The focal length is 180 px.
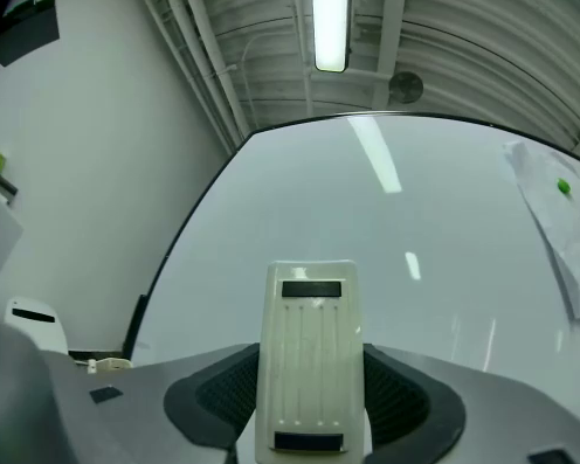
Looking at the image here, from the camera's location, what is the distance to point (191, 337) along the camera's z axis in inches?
9.01

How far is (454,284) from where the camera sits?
0.122 m

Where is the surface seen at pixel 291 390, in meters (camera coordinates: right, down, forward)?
(-0.001, 0.080, 0.069)

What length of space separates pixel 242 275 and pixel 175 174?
1909 mm

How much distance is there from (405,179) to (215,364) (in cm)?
27.4

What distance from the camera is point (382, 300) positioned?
0.147m

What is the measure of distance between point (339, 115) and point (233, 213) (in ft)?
1.122

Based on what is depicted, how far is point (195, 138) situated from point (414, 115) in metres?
2.074

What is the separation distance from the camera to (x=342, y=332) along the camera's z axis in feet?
0.271

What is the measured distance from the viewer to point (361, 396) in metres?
0.062

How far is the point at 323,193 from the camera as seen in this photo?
25.9cm

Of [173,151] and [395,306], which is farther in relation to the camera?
[173,151]

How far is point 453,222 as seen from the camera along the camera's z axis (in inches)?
5.97

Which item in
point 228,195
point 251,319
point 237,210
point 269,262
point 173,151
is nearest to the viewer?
point 251,319

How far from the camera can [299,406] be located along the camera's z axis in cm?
6.4

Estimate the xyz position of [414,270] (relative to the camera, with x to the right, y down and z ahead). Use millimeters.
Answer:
(123, 36, 147)

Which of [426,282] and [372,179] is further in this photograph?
[372,179]

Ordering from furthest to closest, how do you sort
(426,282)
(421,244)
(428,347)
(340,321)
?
(421,244) → (426,282) → (428,347) → (340,321)

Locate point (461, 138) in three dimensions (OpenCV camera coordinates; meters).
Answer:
(0.281, -0.173, 0.207)

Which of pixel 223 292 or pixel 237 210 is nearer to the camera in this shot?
pixel 223 292

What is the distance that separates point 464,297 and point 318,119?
1.547 ft

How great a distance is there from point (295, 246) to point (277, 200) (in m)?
0.101

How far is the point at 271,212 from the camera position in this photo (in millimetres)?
286
